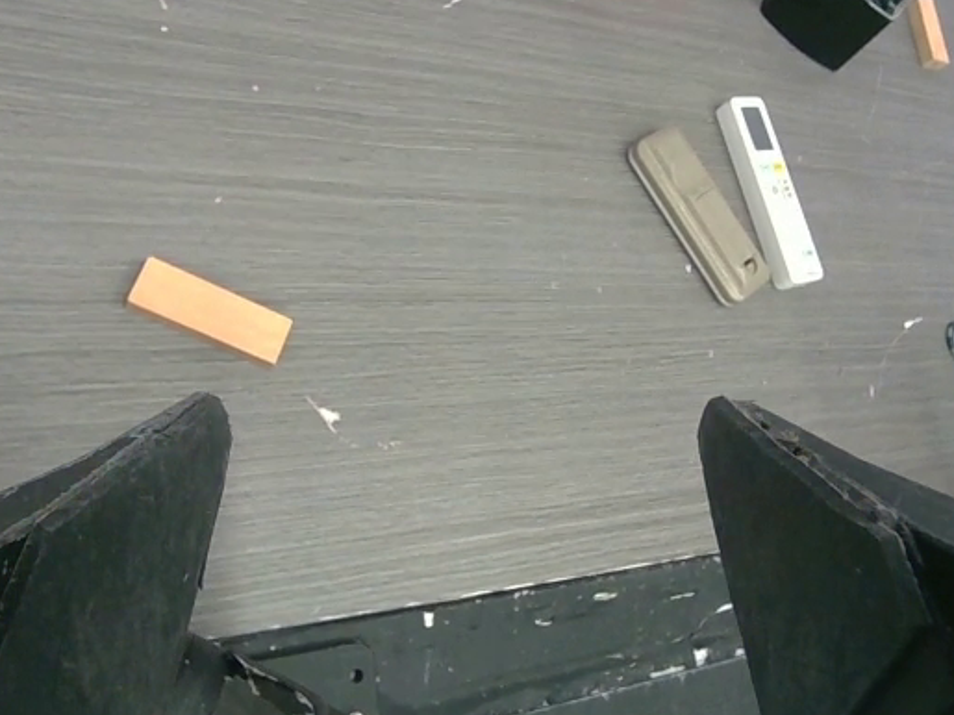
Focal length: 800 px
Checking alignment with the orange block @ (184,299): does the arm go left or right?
Left, no doubt.
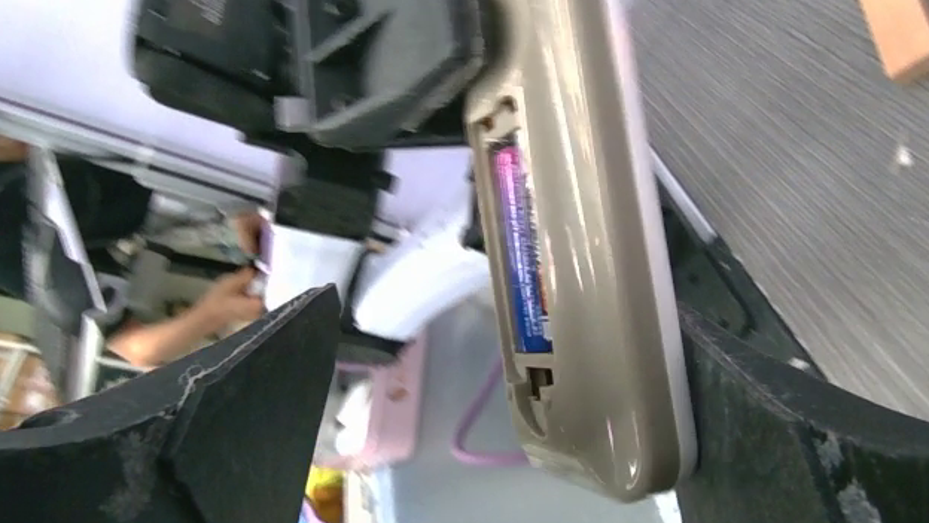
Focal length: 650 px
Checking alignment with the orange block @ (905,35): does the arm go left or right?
Right, no doubt.
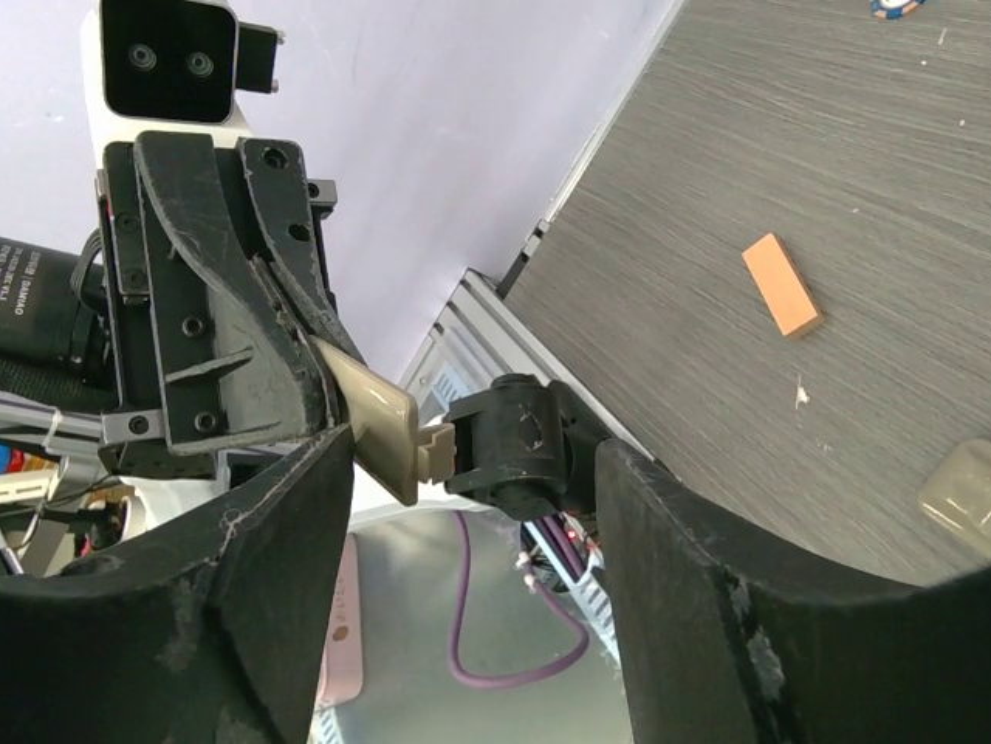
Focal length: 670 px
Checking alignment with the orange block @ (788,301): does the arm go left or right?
Right, no doubt.
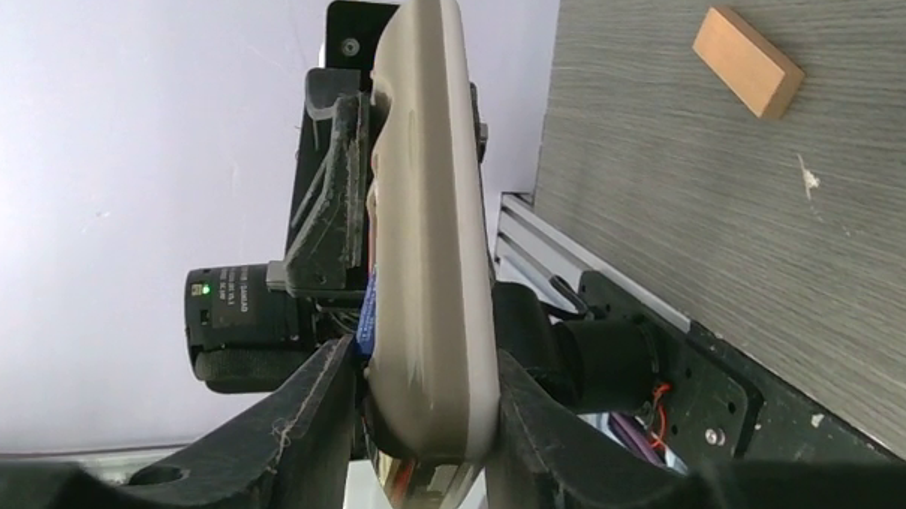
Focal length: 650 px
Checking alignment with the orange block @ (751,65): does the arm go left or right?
Right, no doubt.
